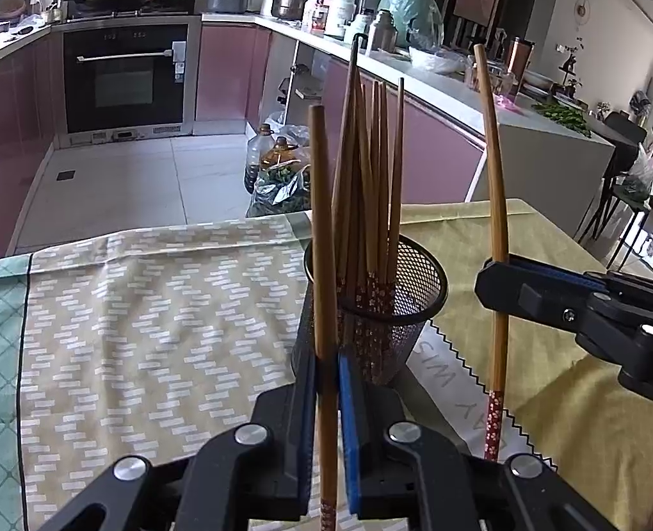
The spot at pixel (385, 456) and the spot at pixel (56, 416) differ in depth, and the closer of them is the spot at pixel (385, 456).
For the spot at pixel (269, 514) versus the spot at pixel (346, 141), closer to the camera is the spot at pixel (269, 514).
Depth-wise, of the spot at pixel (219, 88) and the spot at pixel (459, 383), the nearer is the spot at pixel (459, 383).
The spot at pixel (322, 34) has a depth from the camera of 153.4 centimeters.
